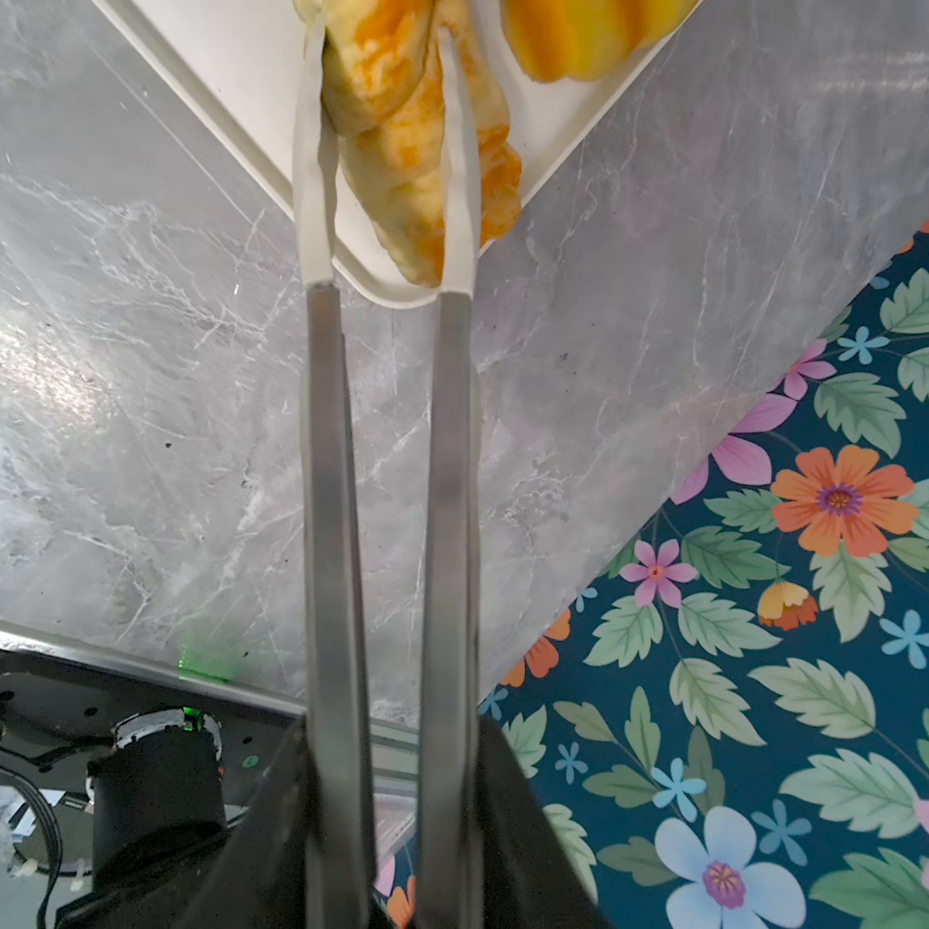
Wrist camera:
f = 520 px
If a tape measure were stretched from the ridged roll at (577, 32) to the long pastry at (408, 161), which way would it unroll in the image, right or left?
left
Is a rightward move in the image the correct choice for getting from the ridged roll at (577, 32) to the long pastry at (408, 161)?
no
